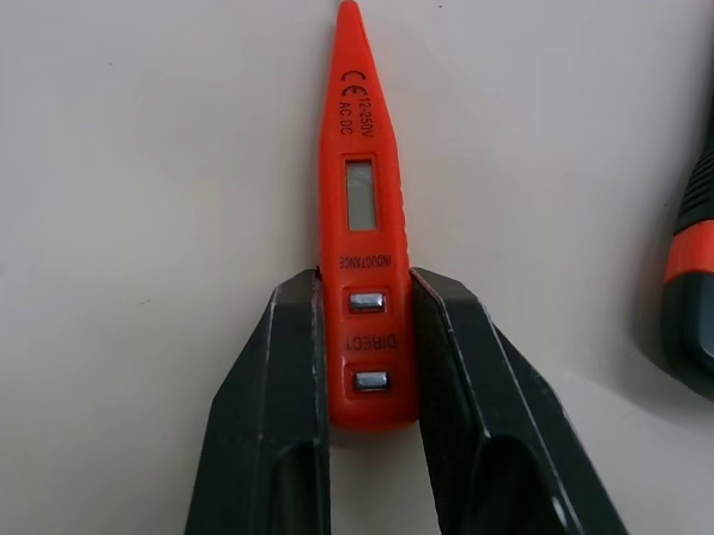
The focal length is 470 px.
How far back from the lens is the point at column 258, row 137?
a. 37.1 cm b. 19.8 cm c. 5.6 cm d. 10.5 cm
d. 10.5 cm
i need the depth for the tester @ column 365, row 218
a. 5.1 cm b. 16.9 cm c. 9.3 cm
c. 9.3 cm
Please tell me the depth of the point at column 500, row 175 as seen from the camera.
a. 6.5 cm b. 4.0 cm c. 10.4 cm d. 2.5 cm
c. 10.4 cm
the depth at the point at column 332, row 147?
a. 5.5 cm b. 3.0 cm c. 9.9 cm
c. 9.9 cm
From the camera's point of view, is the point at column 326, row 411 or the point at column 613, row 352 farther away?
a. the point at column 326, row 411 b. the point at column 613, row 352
b. the point at column 613, row 352
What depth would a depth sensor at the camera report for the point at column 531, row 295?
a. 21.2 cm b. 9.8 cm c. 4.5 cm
b. 9.8 cm
